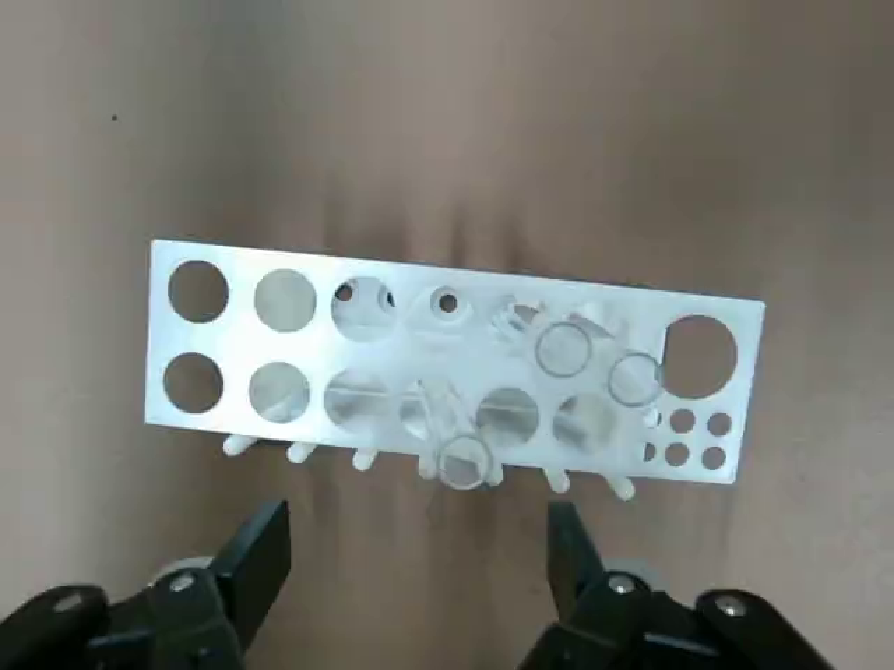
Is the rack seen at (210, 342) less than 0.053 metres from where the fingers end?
No.
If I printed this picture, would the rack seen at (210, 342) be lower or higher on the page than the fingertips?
Higher.
